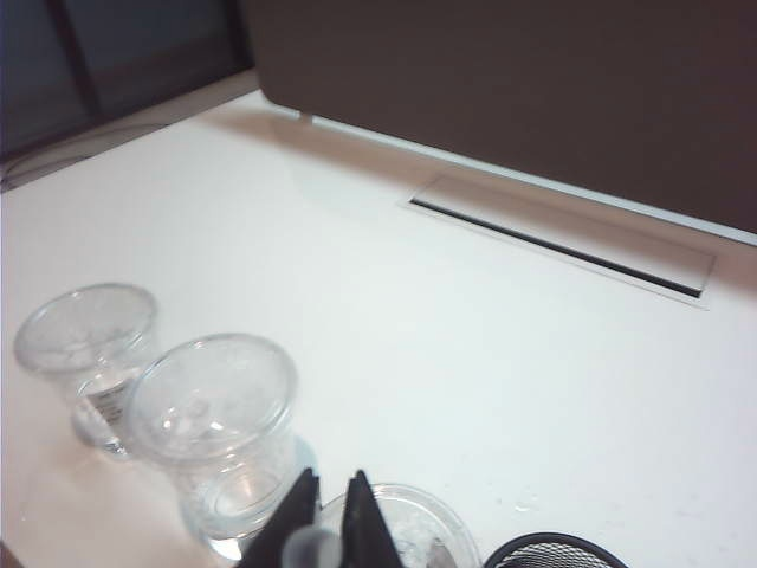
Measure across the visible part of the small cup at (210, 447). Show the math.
Physical size ≈ 12.9 cm
Edges: (208, 536), (213, 336)
Size in pixels = √((213 - 208)² + (536 - 336)²) = 200 px
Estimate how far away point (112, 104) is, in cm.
234.0
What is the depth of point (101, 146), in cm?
216.9
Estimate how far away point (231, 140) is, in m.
0.945
